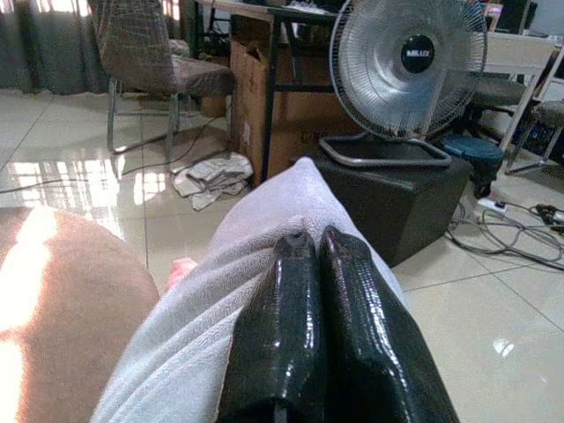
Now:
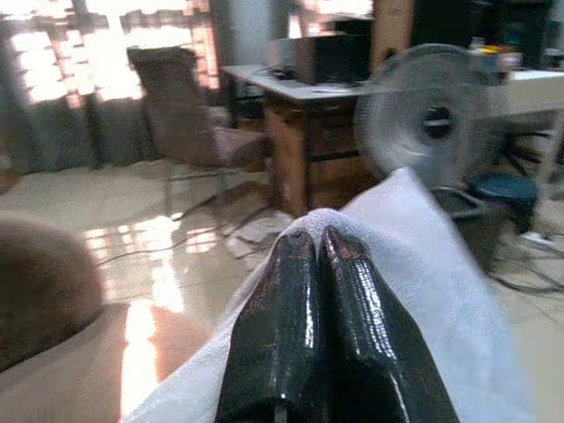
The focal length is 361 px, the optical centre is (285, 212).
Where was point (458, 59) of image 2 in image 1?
out of view
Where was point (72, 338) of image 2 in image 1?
out of view
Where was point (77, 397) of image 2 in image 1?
out of view
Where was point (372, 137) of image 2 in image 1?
[346, 62]
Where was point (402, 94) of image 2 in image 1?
[384, 18]
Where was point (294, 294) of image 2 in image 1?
on the gripper
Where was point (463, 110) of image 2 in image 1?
[446, 43]
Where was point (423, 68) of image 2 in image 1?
out of view
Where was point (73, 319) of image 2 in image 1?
out of view
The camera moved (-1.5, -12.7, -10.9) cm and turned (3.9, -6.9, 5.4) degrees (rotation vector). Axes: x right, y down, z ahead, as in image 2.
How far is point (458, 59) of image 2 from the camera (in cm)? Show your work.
Same point in image 1: out of view, so can't triangulate
Estimated depth ~ 103.3 cm
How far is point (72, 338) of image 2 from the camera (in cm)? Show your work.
Same point in image 1: out of view, so can't triangulate
Estimated depth ~ 68.8 cm
